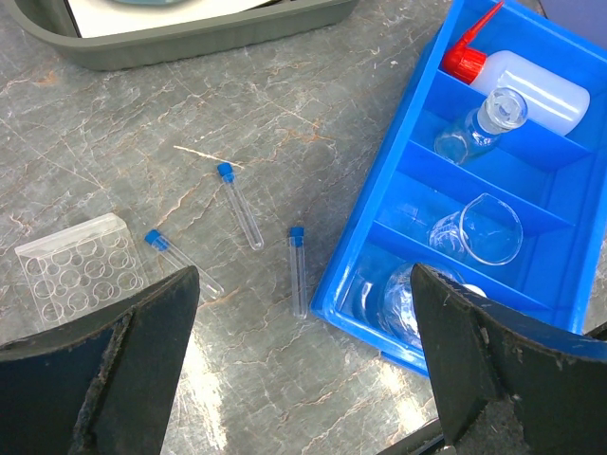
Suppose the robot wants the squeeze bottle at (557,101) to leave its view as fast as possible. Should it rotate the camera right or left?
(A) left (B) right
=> A
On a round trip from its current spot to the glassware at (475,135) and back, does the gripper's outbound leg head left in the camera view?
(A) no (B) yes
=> A
